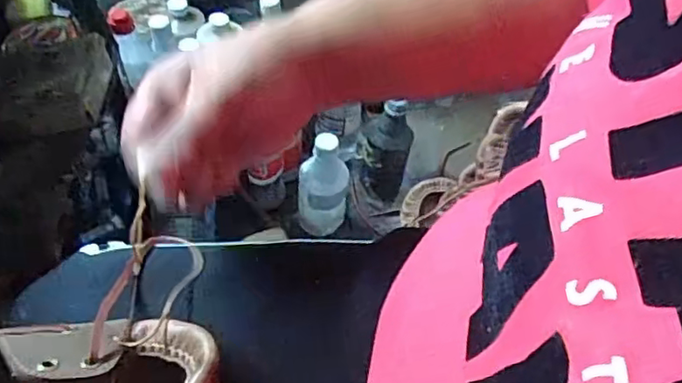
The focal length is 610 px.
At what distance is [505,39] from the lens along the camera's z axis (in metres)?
0.351

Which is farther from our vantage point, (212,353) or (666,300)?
(212,353)

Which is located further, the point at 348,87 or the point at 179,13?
the point at 179,13

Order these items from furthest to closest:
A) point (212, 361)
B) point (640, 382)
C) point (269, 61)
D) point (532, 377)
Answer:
point (269, 61), point (212, 361), point (532, 377), point (640, 382)

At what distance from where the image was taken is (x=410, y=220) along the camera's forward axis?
2.601 feet

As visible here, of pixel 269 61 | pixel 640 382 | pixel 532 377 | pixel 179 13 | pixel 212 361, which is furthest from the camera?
pixel 179 13

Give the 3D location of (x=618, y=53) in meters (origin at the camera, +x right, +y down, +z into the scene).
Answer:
(0.089, -0.044, 0.198)

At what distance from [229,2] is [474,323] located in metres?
1.139

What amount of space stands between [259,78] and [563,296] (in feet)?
0.687

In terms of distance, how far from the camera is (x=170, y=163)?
0.956 feet

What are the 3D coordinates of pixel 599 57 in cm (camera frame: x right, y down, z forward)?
(8.6, -4.4, 20.5)

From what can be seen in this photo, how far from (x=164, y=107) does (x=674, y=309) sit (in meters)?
0.249

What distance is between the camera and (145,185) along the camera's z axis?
0.949 ft

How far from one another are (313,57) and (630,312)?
232mm

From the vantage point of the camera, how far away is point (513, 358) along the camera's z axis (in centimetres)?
18.0

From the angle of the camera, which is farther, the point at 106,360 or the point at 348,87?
the point at 348,87

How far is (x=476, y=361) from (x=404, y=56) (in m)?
0.204

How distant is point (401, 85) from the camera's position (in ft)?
1.190

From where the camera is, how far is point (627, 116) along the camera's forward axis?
17.8cm

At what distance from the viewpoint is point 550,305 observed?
167mm

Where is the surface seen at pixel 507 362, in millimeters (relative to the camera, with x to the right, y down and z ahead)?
(51, 53, 183)

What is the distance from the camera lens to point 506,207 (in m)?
0.209

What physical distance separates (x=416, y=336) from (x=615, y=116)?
0.122 meters
